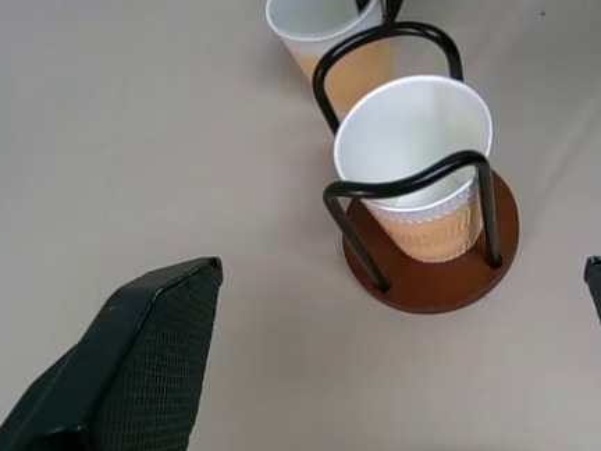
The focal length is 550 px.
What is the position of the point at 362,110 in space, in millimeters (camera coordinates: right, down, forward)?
(31, -56, 269)

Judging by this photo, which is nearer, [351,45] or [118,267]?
[351,45]

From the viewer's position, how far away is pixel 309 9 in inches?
13.48

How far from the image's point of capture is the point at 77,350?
71mm

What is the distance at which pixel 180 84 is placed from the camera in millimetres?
460

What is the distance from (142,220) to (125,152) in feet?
0.227

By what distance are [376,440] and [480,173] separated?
6.11 inches

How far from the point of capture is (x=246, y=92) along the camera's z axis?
16.89 inches

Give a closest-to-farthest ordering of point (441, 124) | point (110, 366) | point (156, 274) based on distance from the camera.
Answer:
point (110, 366) → point (156, 274) → point (441, 124)

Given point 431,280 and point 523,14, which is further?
point 523,14

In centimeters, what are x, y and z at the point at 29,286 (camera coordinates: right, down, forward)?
(-20.1, 4.5, 42.2)

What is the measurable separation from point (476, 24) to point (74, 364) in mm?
382

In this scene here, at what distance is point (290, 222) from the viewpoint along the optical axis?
0.364 m

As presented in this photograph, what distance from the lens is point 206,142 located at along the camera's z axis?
42.2cm

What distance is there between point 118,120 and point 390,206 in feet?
1.010

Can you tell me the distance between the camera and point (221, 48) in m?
0.461

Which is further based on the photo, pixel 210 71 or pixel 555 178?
pixel 210 71

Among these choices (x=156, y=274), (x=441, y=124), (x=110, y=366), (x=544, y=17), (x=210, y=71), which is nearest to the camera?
(x=110, y=366)

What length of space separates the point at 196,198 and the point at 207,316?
311 millimetres

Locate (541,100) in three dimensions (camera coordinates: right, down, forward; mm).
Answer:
(153, -79, 337)

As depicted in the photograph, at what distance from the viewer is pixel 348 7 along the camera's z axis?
13.21 inches

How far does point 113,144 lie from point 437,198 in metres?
0.306

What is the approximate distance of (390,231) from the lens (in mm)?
275
